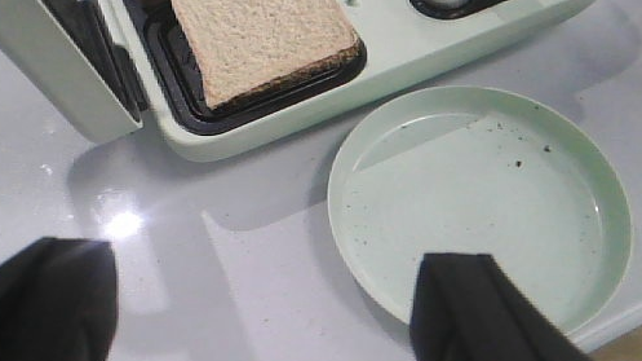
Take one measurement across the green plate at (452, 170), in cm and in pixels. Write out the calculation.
Real span ≈ 18.3 cm
Edge pixels: (329, 198), (629, 215)
Span in the image = √((629 - 329)² + (215 - 198)²) = 300 px
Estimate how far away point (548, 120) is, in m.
0.43
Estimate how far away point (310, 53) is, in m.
0.41
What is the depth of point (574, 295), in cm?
37.9
